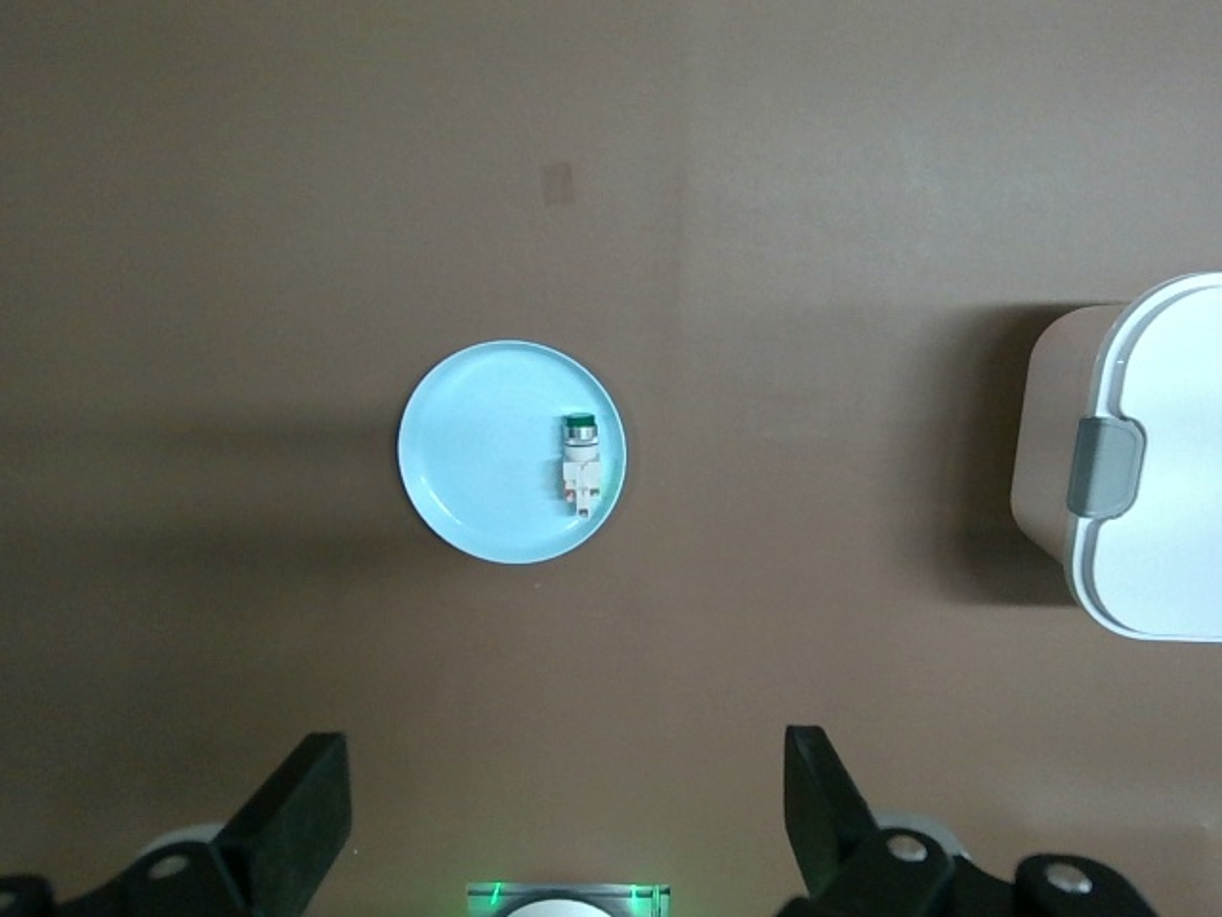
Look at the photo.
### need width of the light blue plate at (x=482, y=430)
18.4 cm

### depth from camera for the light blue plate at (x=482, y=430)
60.8 cm

